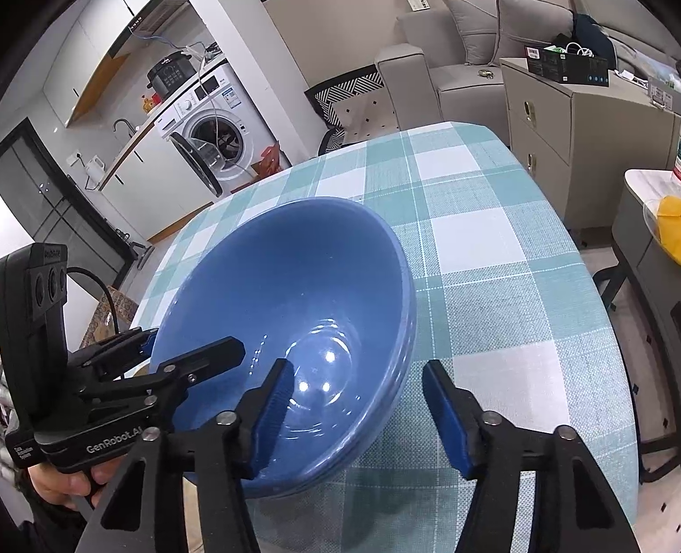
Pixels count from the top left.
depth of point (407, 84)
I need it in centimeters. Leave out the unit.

82.2

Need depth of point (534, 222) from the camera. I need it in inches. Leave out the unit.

8.1

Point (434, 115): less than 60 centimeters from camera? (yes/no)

No

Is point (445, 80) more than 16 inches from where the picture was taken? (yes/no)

Yes

